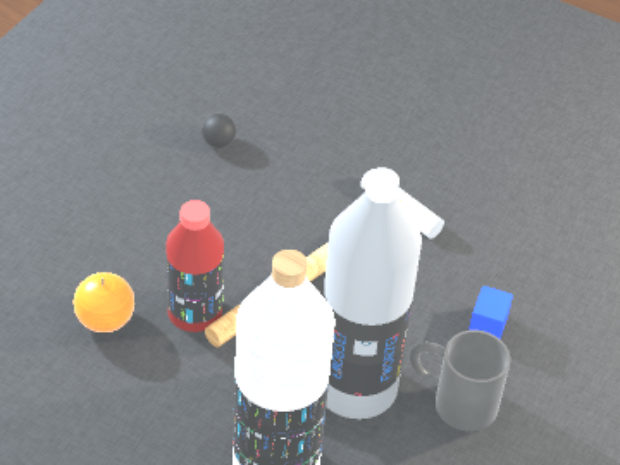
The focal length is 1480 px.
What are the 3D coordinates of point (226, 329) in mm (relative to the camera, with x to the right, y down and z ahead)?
(-89, 104, 1584)

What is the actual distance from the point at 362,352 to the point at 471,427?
0.162m

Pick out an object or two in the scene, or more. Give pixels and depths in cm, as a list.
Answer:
- bottle (371, 297): 139.8 cm
- block (491, 310): 159.9 cm

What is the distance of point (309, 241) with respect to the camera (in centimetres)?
170.6

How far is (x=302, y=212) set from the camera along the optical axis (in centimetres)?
173.7

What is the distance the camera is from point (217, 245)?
153.6 cm

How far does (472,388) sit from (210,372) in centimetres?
28.2

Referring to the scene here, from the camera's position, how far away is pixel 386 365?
148.7cm

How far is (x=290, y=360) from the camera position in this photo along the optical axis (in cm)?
130.0

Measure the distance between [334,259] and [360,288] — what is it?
37mm

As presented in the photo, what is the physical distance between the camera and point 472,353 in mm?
1547

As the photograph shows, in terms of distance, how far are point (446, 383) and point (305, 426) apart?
191 millimetres

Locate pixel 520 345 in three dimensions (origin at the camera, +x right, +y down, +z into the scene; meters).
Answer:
(0.231, 0.124, 1.620)

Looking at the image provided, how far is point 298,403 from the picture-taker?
135.1 centimetres

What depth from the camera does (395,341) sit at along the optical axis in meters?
1.464
